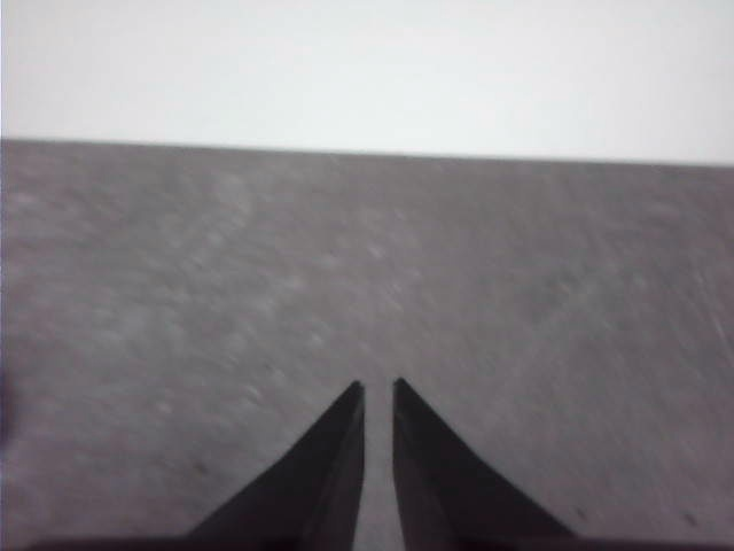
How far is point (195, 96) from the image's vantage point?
69.5cm

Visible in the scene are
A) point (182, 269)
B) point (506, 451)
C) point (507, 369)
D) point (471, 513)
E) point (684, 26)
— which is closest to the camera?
point (471, 513)

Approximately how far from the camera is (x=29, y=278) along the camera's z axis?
434mm

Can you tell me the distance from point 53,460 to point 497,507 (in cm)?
28.9

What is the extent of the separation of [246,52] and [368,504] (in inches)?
22.97

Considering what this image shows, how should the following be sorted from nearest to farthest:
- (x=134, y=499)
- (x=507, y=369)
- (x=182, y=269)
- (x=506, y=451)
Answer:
(x=134, y=499), (x=506, y=451), (x=507, y=369), (x=182, y=269)

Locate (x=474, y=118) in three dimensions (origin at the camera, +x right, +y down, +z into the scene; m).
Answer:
(0.127, -0.202, 0.673)

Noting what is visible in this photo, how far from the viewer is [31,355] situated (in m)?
0.35

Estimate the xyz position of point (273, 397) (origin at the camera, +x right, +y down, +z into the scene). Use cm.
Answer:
(-6.4, 7.7, 32.4)

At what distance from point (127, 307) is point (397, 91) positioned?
1.409ft

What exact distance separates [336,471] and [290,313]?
0.32 meters

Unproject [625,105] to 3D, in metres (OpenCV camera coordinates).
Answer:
(0.310, -0.210, 0.646)

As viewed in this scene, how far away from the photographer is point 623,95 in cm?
64.0

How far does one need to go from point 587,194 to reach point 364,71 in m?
0.31

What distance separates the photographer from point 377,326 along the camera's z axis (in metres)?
0.39

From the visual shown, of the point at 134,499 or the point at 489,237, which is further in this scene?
the point at 489,237

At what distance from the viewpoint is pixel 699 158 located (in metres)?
0.67

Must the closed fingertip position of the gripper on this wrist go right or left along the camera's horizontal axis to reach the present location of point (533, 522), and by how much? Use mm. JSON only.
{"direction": "right", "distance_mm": 20}

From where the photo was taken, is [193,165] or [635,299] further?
[193,165]

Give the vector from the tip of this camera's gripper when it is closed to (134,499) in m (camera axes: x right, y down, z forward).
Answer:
(-0.122, 0.084, 0.137)

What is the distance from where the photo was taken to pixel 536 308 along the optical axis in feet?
1.35

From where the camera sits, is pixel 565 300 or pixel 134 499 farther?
pixel 565 300

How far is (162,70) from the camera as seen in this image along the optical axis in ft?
2.23

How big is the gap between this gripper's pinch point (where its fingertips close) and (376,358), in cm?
23.6

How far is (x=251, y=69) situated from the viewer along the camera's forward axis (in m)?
0.67

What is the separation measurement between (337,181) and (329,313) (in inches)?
10.64

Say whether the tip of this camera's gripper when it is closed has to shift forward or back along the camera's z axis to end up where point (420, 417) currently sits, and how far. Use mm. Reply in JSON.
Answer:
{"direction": "back", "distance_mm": 22}
